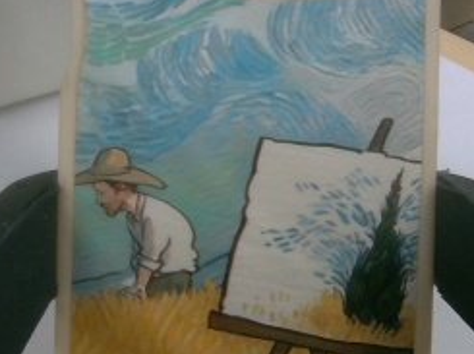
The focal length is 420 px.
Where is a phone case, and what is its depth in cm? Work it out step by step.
Location: (250, 88)
Edges: (60, 156), (433, 163)
Size in pixels = sqrt((433 - 60)^2 + (163 - 156)^2) = 373 px
Real size ≈ 7.0 cm
Distance from the camera = focal length * real size / size in pixels = 420 * 7.0 / 373 = 7.9 cm
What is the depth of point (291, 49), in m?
0.078
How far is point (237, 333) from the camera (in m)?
0.079
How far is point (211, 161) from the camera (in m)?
0.077
